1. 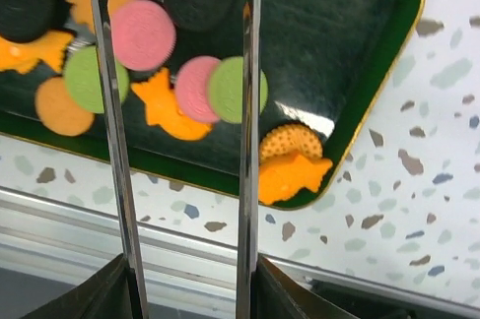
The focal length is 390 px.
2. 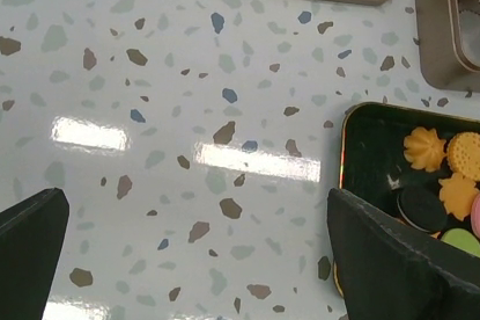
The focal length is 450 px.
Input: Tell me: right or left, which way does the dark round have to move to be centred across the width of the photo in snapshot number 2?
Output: Left
